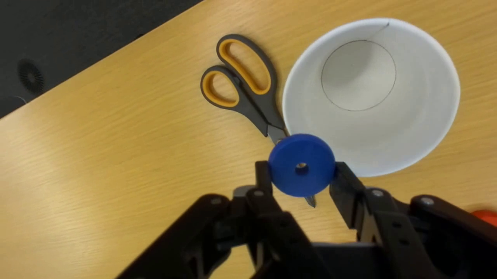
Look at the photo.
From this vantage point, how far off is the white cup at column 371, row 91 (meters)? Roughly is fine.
0.25 m.
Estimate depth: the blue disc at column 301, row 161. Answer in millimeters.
154 mm.
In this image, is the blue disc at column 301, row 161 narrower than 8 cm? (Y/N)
Y.
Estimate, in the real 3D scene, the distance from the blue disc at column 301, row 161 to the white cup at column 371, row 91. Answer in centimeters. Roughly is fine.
14 cm.
